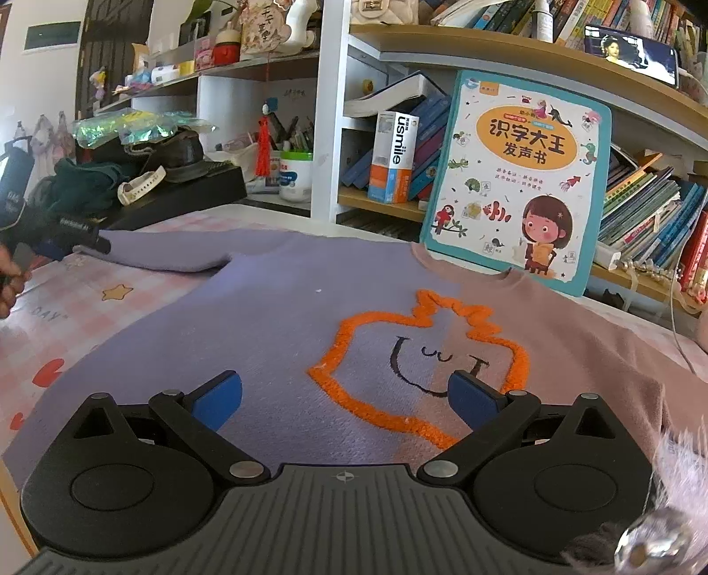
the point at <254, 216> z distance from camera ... 53 centimetres
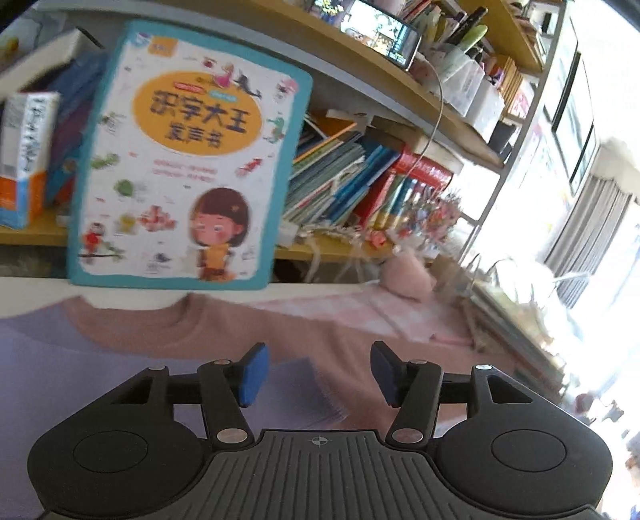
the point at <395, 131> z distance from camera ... 53 centimetres
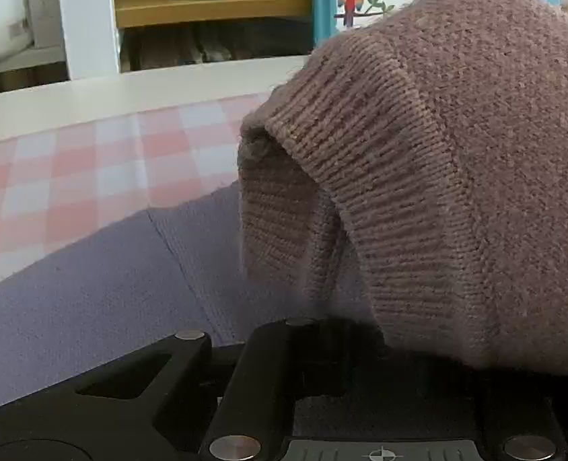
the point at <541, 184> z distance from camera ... 6 centimetres
